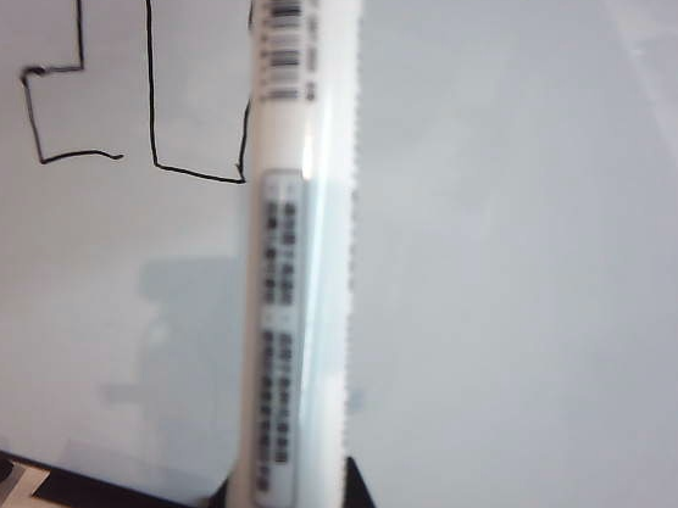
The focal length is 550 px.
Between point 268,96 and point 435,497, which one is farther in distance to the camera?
point 435,497

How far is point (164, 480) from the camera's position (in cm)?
59.7

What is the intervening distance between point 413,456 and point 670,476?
18.8cm

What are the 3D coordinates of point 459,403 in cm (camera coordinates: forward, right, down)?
(39.8, 8.6, 10.8)

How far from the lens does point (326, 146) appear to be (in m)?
0.076

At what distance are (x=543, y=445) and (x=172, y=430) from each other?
32.7cm

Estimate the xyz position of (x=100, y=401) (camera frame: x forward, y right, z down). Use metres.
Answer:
(0.516, -0.218, 0.135)

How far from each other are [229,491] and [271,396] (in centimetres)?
1.5

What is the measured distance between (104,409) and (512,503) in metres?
0.376

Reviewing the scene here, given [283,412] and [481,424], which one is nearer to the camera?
[283,412]

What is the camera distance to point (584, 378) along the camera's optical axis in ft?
1.153

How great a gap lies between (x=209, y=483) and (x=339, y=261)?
568mm

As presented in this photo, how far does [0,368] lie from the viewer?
1.694 feet

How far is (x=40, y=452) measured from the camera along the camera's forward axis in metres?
0.619

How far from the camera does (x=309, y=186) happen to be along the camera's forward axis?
0.246 ft

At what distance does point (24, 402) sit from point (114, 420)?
9.5 centimetres

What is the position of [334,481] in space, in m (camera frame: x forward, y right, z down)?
(0.078, -0.001, 0.032)

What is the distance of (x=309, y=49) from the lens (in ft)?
0.243

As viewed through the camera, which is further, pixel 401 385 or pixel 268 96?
pixel 401 385

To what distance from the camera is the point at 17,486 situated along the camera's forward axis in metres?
0.626

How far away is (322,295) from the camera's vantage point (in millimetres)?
76
